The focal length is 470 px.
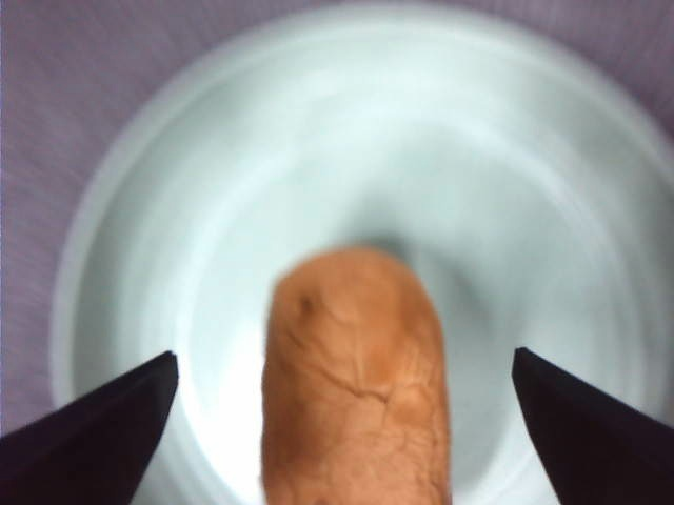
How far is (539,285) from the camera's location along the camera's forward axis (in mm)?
152

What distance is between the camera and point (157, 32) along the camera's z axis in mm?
179

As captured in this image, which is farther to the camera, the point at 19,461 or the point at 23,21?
the point at 23,21

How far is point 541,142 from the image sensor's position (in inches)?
5.71

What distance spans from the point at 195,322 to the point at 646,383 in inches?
5.77

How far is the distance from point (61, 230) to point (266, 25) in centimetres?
11.0

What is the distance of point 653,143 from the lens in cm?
12.7

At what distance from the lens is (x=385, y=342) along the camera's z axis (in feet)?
0.385

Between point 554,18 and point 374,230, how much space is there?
91 millimetres

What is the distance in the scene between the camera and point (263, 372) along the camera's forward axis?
129 mm

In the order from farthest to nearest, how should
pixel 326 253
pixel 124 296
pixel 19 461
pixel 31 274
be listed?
pixel 31 274 > pixel 124 296 > pixel 326 253 > pixel 19 461

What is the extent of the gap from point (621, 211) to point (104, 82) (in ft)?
0.610

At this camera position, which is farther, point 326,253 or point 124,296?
point 124,296

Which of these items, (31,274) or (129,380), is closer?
(129,380)

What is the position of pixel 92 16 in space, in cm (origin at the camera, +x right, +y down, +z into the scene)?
(-9.8, -9.0, 18.4)

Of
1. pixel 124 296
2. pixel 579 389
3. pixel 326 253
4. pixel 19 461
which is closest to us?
pixel 19 461

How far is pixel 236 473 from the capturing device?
0.166 meters

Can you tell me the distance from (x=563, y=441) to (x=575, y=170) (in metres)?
0.085

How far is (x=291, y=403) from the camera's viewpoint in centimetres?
11.7

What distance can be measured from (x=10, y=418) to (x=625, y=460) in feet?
0.694

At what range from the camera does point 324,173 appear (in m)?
0.161

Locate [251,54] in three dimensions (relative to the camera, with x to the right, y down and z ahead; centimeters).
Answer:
(-2.9, -6.1, 14.7)

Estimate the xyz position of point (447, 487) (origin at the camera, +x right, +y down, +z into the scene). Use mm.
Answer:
(25, 59, 119)
